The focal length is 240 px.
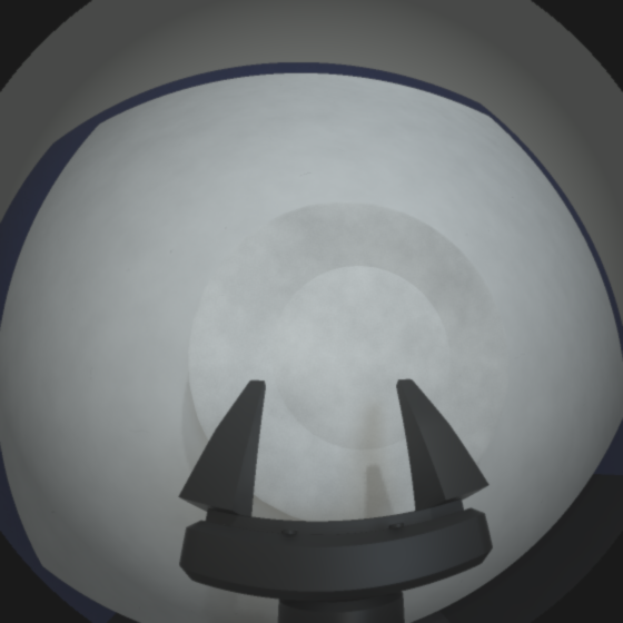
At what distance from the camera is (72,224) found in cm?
18.4

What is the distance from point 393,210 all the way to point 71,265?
33.9 centimetres

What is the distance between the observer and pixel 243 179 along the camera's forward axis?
8.19 inches

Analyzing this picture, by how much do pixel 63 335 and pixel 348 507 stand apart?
0.937ft

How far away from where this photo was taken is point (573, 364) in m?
0.169

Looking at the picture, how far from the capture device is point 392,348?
15.8 cm

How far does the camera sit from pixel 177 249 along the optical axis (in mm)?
177

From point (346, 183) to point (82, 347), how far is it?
0.301m

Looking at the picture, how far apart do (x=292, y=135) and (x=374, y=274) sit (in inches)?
8.61

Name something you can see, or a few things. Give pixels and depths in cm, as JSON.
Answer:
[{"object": "plate", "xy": [346, 353], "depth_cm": 15.5}]

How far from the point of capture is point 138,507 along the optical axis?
104 mm

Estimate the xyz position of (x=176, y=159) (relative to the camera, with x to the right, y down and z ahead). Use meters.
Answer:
(-0.169, -0.190, 0.220)

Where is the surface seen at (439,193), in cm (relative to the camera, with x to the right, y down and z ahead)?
(15.1, -13.9, 22.6)

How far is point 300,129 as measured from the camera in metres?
0.249

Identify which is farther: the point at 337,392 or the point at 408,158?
the point at 408,158

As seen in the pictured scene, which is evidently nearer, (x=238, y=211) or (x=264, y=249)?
(x=264, y=249)

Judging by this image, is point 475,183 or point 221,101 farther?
point 221,101

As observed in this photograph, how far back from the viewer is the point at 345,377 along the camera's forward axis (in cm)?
15.0
